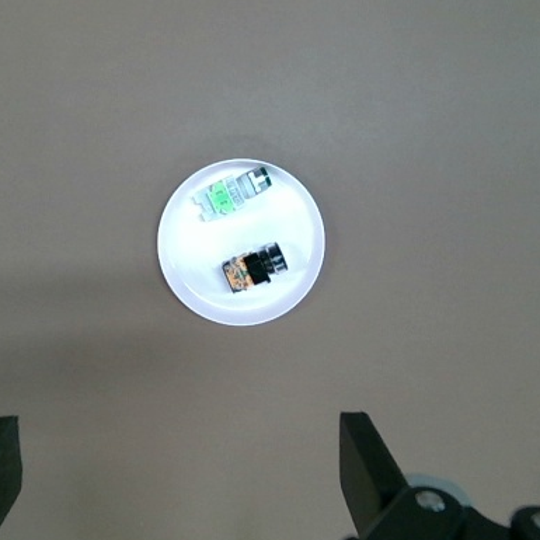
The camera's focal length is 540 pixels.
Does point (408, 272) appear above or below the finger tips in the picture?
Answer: Above.
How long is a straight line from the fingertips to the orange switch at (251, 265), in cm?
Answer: 43.1 centimeters.
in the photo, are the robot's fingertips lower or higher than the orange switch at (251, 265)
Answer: Lower.
